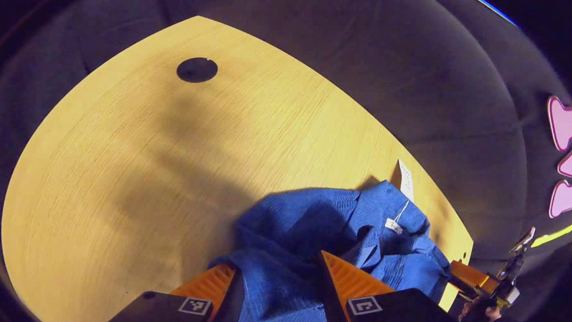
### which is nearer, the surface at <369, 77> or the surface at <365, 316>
surface at <365, 316>

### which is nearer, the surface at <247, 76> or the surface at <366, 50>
surface at <366, 50>

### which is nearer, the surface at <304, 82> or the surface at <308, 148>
surface at <308, 148>

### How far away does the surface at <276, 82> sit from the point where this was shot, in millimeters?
302

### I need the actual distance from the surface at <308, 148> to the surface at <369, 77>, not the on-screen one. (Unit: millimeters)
164

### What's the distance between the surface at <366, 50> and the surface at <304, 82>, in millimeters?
123

